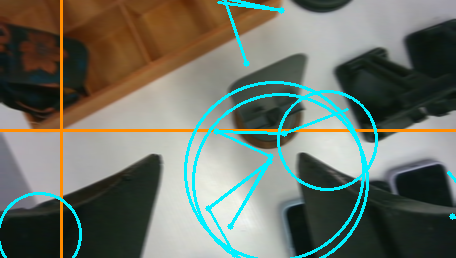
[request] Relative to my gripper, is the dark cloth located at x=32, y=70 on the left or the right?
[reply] Left
